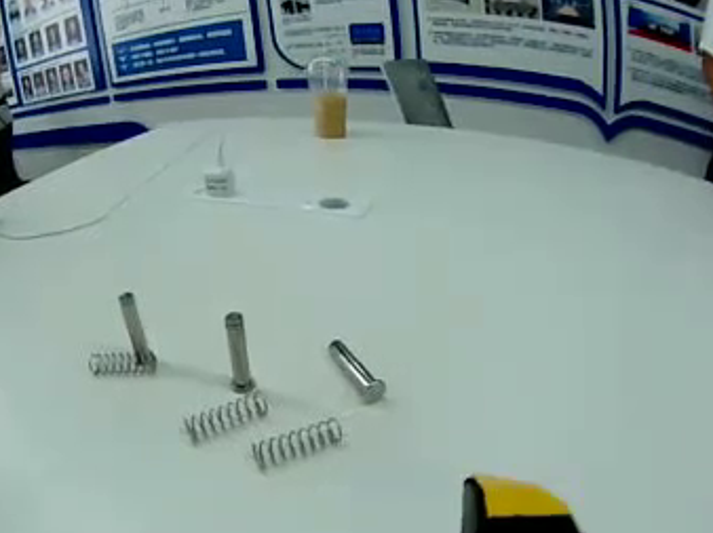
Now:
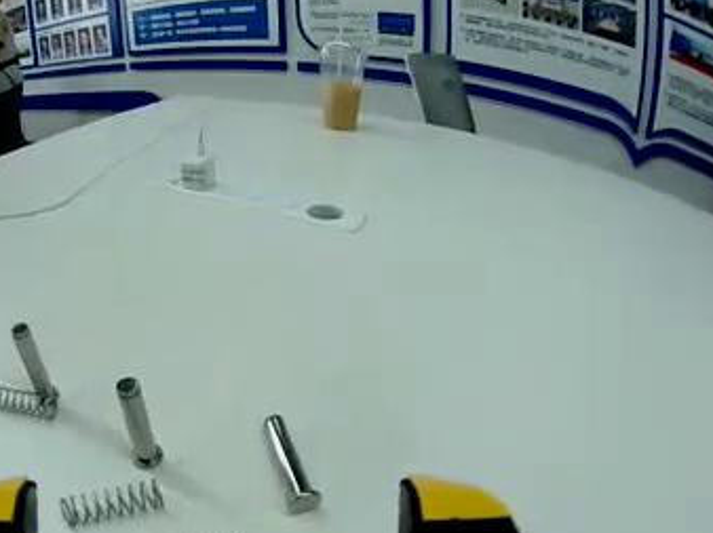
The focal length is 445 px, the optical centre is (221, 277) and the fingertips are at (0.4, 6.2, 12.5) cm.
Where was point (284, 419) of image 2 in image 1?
[344, 342]
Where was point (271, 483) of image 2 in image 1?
[344, 385]
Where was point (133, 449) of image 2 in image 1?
[232, 378]
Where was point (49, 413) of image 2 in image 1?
[148, 369]
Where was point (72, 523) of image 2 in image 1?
[193, 435]
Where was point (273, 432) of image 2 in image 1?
[337, 352]
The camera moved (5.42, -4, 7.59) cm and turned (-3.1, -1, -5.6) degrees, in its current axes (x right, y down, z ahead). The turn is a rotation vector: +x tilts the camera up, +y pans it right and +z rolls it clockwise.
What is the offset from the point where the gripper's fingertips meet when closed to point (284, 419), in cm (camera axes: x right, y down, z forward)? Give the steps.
Same point in image 1: (344, 342)
Lens distortion: small
Corrected for the turn = (344, 342) rotated by (3.1, 1, 5.6) degrees = (346, 330)
Disparity in y = 330 - 419 = -89 px
Pixels from centre = 330 - 277 = 53 px
Depth = (focal length × move down - pixels from centre × move ahead) / disparity = (445 × (-4) - 53 × 7.59) / (-89) = (-1780 - 402.27) / (-89) = -2182.27 / (-89) = 24.5 cm
Right of the camera ≈ 3.7 cm
Down from the camera ≈ 8.2 cm
Offset = (right, down, depth) - fingertips = (3.7, 8.2, 24.5) - (0.4, 6.2, 12.5) = (3.3, 2.0, 12.0) cm
Between the fingers? no
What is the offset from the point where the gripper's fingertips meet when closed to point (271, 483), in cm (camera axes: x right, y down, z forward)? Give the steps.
Same point in image 1: (344, 385)
Lens distortion: too large to triangulate
Depth by eye ≈ 21.0 cm
Right of the camera ≈ 2.6 cm
Down from the camera ≈ 10.6 cm
Offset = (right, down, depth) - fingertips = (2.6, 10.6, 21.0) - (0.4, 6.2, 12.5) = (2.2, 4.4, 8.5) cm
Between the fingers? no
